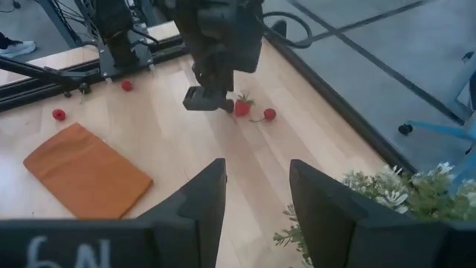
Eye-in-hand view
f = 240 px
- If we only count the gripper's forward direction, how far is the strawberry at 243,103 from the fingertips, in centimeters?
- 37.4 centimeters
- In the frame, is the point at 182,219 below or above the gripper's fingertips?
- below
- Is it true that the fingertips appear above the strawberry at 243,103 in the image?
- no
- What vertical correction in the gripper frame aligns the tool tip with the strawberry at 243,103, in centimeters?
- down by 5.9 centimeters
